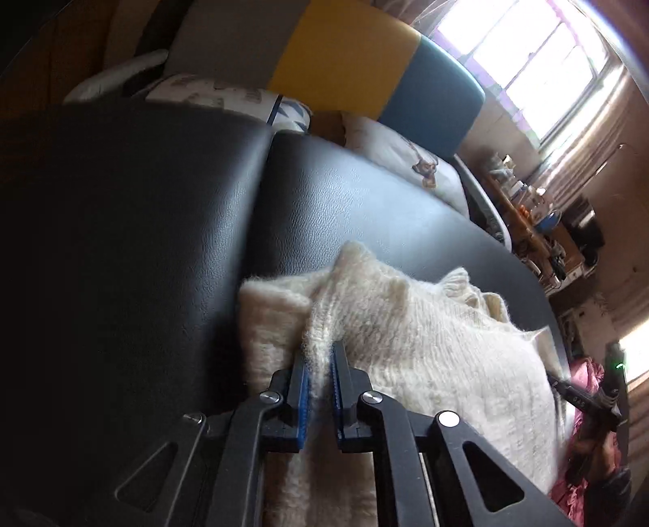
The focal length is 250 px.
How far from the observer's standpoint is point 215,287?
0.15 meters

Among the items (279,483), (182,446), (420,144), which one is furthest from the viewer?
(420,144)

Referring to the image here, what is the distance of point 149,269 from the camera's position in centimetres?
13.6

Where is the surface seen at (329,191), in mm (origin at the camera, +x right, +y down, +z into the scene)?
(12, -106, 266)

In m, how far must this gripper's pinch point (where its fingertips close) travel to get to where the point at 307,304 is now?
0.03

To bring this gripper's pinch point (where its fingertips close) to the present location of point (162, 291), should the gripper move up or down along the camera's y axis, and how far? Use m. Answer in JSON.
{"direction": "up", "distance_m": 0.031}

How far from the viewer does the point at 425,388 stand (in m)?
0.13

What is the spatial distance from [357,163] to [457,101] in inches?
31.59

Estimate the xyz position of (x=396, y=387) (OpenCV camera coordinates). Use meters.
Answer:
(0.043, 0.056, 0.126)

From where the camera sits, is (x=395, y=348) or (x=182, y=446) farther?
(x=395, y=348)

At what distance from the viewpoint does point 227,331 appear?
0.14m

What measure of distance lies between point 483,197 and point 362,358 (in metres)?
0.93

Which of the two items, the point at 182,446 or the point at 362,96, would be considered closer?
the point at 182,446

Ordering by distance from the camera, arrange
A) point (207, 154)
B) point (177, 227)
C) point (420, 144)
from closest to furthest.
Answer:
point (177, 227)
point (207, 154)
point (420, 144)

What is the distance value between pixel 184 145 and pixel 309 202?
15.3 cm

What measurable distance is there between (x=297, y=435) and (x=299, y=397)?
16 millimetres

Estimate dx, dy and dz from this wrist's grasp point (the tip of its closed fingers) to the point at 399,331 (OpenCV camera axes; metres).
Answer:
(0.048, -0.008, 0.012)

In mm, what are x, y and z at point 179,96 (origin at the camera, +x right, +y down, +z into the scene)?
(-334, -455, 404)

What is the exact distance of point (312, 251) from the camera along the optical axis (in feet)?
0.69

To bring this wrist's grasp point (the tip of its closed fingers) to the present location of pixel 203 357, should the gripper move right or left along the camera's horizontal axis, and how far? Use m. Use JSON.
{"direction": "left", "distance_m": 0.065}

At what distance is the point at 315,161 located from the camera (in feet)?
0.95

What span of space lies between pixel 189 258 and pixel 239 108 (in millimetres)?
513

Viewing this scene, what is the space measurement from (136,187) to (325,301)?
0.610ft

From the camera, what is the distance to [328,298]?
137 millimetres

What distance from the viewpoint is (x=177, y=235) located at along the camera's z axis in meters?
0.16

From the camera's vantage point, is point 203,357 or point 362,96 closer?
point 203,357

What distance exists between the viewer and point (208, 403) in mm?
117
